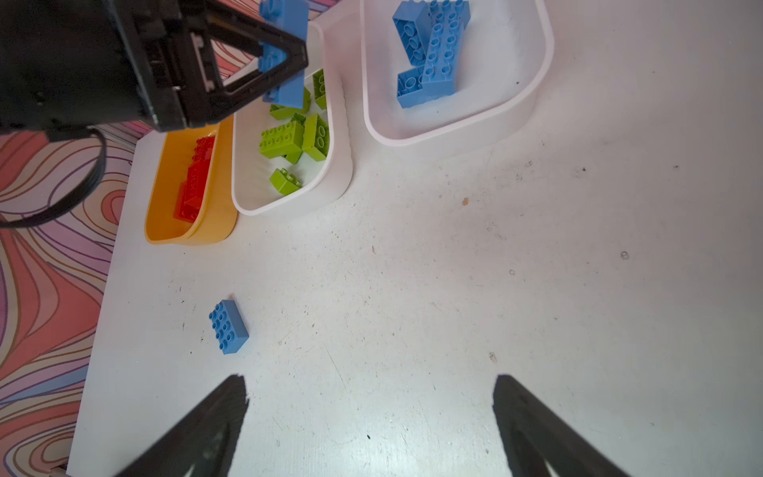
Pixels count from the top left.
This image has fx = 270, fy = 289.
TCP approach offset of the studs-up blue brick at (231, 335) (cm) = 19.9
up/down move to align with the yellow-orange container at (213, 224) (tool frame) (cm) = down: 7.6
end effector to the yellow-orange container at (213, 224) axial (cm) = 30.4
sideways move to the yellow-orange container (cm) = left: 22.4
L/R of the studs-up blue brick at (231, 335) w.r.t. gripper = left
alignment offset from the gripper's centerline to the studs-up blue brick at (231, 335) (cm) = left: 17.4, down: 17.8
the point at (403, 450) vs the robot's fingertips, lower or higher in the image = lower
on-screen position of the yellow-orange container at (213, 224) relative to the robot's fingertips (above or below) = above
